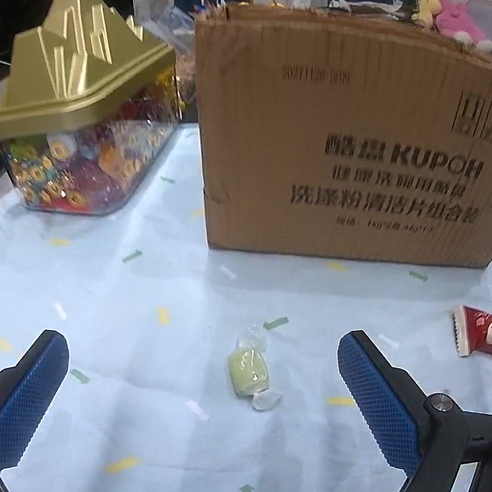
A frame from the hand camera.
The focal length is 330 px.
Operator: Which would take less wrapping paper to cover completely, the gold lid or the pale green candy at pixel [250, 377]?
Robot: the pale green candy
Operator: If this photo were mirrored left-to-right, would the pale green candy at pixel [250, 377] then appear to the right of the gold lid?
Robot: no
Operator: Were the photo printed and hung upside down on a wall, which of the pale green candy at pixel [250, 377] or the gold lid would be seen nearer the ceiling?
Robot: the pale green candy
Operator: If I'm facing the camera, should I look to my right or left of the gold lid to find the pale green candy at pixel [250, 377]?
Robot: left
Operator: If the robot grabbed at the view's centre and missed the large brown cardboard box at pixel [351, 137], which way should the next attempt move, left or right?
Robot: right
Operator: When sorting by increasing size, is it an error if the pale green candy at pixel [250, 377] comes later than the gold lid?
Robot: yes
